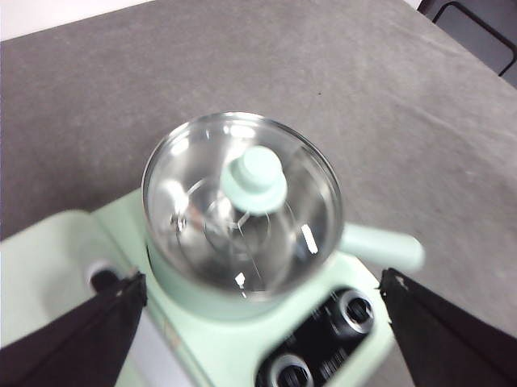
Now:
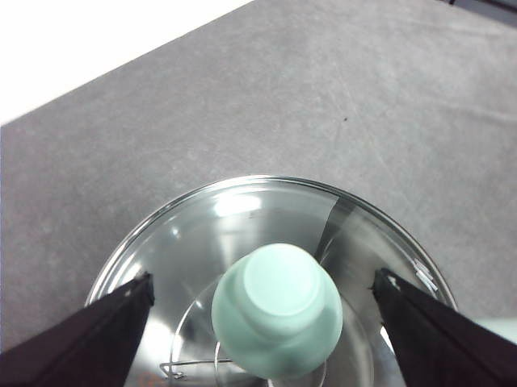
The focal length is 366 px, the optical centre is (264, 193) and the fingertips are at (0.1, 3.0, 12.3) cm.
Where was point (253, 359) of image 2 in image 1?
[237, 200]
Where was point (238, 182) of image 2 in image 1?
[243, 116]
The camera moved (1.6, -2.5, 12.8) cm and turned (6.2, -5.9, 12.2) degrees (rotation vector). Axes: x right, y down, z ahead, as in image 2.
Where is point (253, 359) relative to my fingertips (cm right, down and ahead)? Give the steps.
Match in image 1: (237, 200)
Lens distortion: small
Without the rotation = (237, 200) rotated by (-6.2, 5.9, -12.2) degrees = (281, 241)
Shift in y = 241 - 359 = -118 px
Pixels from centre = 241 - 193 = 48 px
Depth = (focal length × move down - pixels from centre × move ahead) / shift = (366 × (-2.5) - 48 × 12.8) / (-118) = (-915 - 614.4) / (-118) = -1529.4 / (-118) = 13.0 cm
Right of the camera = (x - centre x) × depth / focal length = (253 - 264) × 13.0 / 366 = -0.4 cm
Down from the camera = (y - centre y) × depth / focal length = (359 - 193) × 13.0 / 366 = 5.9 cm
Offset = (right, down, depth) - fingertips = (-0.4, 5.9, 13.0) - (0.1, 3.0, 12.3) = (-0.5, 2.9, 0.7) cm
Between the fingers? no
